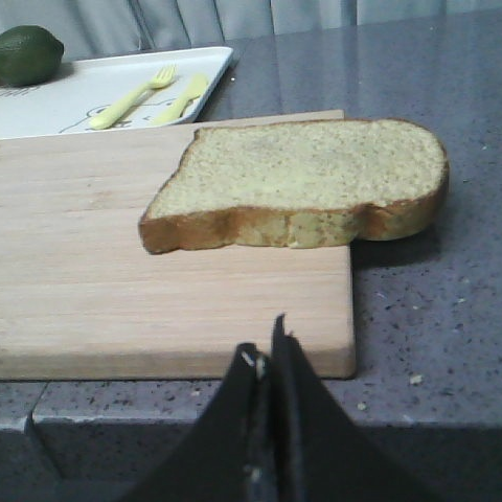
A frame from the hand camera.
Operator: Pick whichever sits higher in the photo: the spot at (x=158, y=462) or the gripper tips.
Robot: The gripper tips.
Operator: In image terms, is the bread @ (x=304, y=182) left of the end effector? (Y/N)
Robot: N.
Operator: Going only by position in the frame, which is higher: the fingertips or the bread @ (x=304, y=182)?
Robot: The bread @ (x=304, y=182).
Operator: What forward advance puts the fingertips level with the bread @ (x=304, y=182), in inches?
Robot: About 5.9 in.
